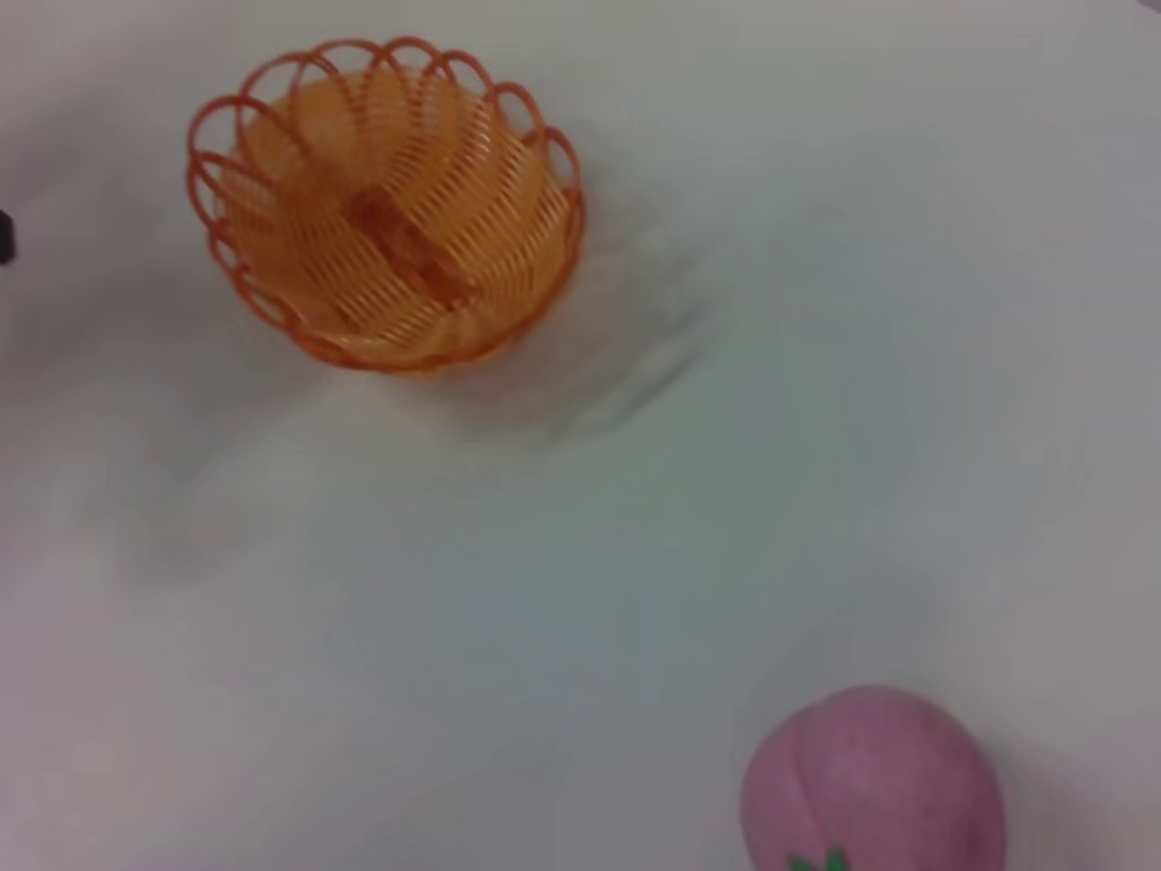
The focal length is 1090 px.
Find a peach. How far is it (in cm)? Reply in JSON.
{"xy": [871, 786], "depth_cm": 25.9}
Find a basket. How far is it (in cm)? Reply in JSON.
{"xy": [385, 202], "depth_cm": 44.8}
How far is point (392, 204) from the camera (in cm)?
44.6
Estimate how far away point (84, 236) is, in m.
0.481
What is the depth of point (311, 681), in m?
0.354
